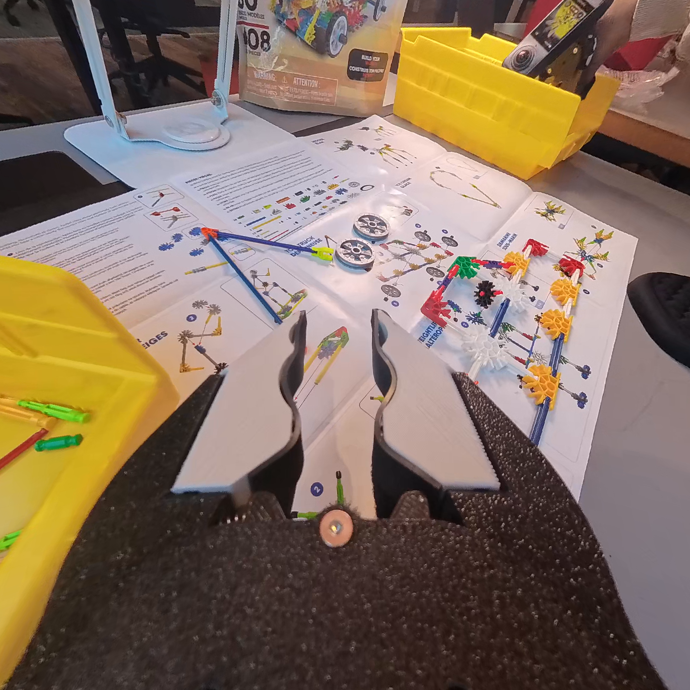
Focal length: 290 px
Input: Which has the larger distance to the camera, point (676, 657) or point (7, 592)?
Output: point (676, 657)
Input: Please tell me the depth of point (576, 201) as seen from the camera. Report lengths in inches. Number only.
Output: 16.4
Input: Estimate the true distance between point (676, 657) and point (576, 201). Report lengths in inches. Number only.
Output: 19.1
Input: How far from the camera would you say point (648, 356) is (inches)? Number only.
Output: 10.1
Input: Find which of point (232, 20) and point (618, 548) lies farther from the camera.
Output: point (232, 20)
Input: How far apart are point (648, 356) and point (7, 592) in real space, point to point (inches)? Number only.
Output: 16.3
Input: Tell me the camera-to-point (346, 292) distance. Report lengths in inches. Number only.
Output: 9.7
